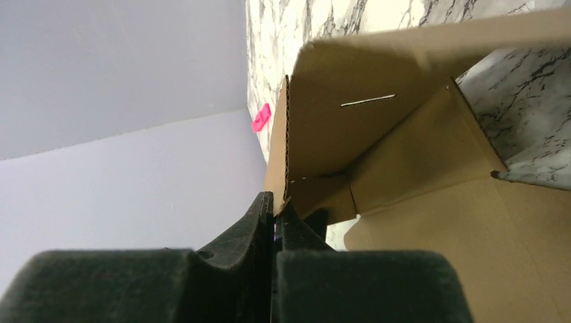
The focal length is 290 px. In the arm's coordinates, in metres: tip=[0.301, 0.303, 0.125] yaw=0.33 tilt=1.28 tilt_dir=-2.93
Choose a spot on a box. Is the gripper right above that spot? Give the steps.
Box: pixel (383, 155)
Going straight down, the gripper lands at: (446, 158)
Error right in the picture ~ -0.052 m
Error up in the picture ~ -0.039 m
Picture right, in the arm's axes = (cos(yaw), sin(yaw)) = (cos(0.33), sin(0.33)) = (0.946, 0.324)
Picture up, in the arm's axes = (-sin(yaw), cos(yaw)) = (-0.324, 0.946)
Move = error right * picture right + error up * picture up = -0.052 * (0.946, 0.324) + (-0.039) * (-0.324, 0.946) = (-0.037, -0.054) m
New position = tip + move = (0.301, 0.303) + (-0.037, -0.054) = (0.264, 0.249) m
Distance to move = sqrt((-0.037)**2 + (-0.054)**2) = 0.065 m
Lined up (within 0.02 m)? 0.065 >= 0.02, so no
